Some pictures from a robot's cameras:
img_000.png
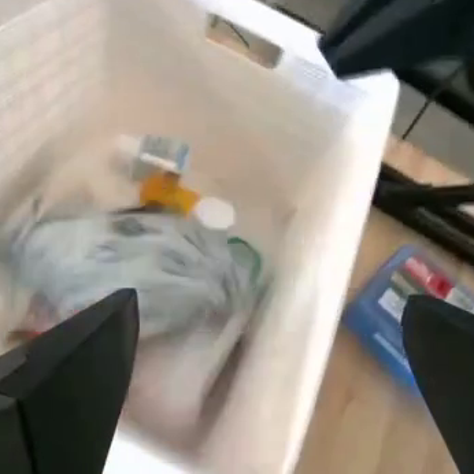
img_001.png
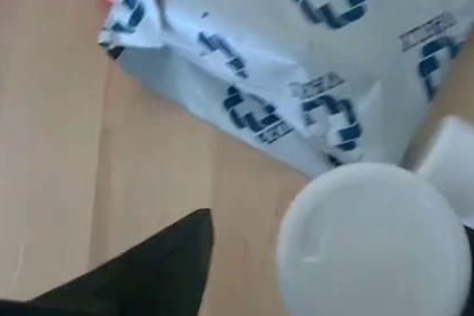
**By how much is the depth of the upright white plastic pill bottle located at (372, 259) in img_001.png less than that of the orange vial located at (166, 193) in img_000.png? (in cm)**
38.2 cm

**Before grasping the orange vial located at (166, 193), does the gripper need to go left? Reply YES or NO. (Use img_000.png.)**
YES

